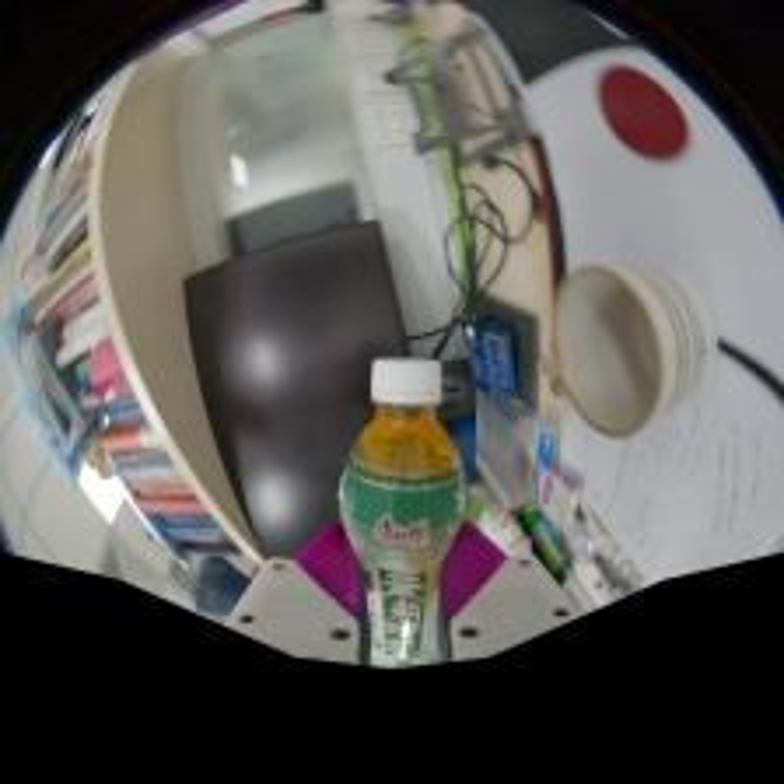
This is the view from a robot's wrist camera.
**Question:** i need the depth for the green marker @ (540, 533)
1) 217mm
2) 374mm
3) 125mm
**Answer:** 2) 374mm

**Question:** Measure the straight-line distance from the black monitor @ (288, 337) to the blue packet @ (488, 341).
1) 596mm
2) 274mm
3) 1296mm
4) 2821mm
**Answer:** 2) 274mm

